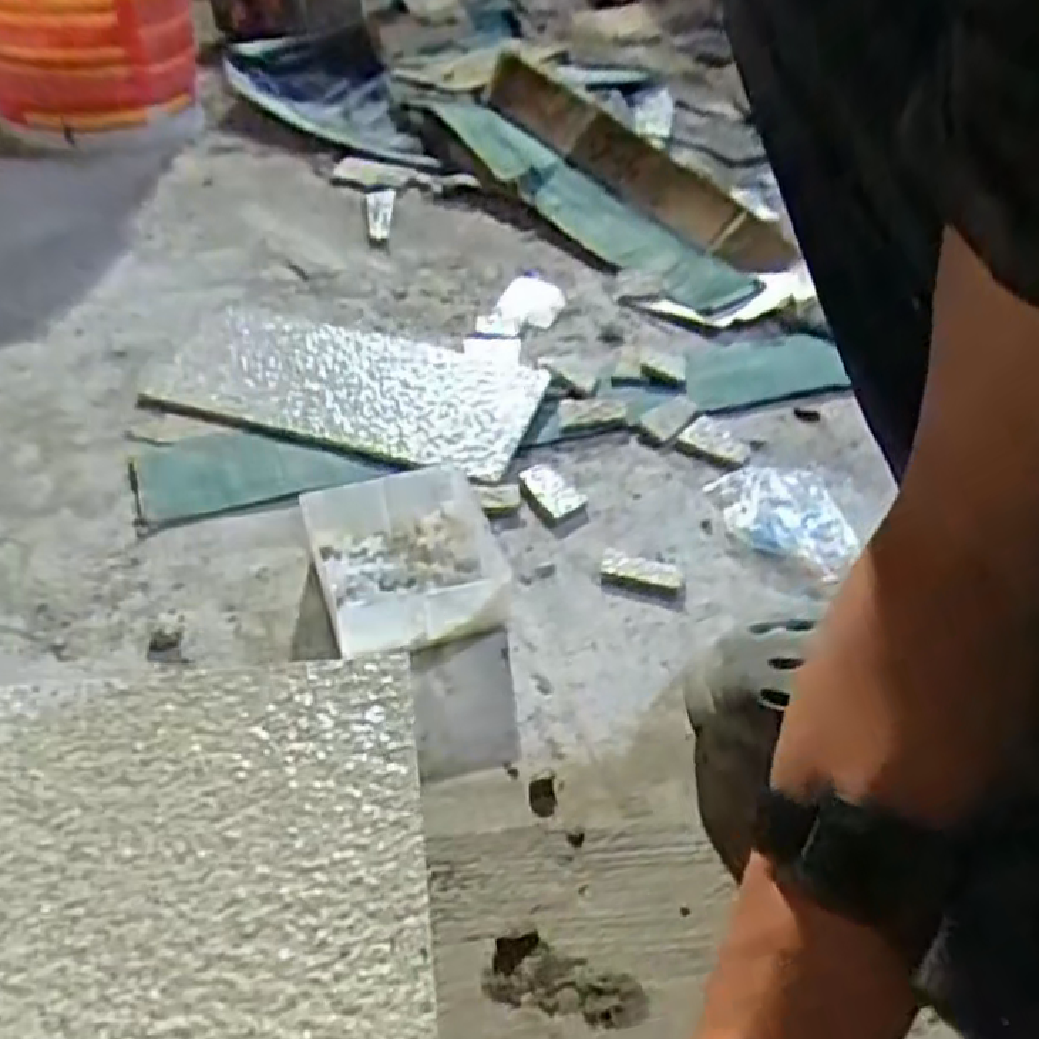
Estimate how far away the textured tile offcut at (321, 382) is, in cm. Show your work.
Opposite edges: (176, 351), (528, 429)
Real size ≈ 28.8 cm
Apparent size = √((528 − 176)² + (429 − 351)²) = 361 px
Focal length ≈ 960 px
Distance = focal length × real size ÷ apparent size = 960 × 28.8 ÷ 361 = 76.6 cm
